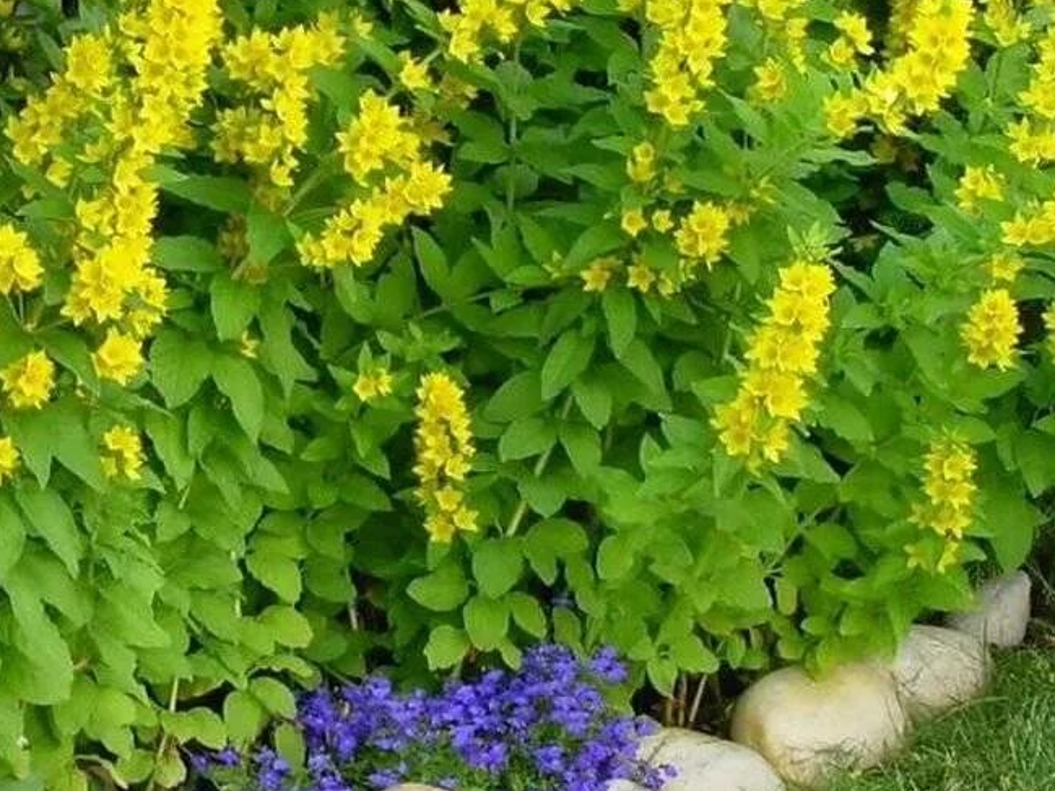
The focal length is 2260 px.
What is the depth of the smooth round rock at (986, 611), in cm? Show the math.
Opposite edges: (948, 618), (1031, 618)
True size: about 12.4 cm
Apparent size = 1031 - 948 = 83 px
Depth = focal length * true size / apparent size = 2260 * 12.4 / 83 = 337.6 cm
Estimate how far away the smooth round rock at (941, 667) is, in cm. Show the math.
Opposite edges: (891, 672), (990, 672)
True size: about 13.9 cm
Apparent size = 990 - 891 = 99 px
Depth = focal length * true size / apparent size = 2260 * 13.9 / 99 = 317.3 cm
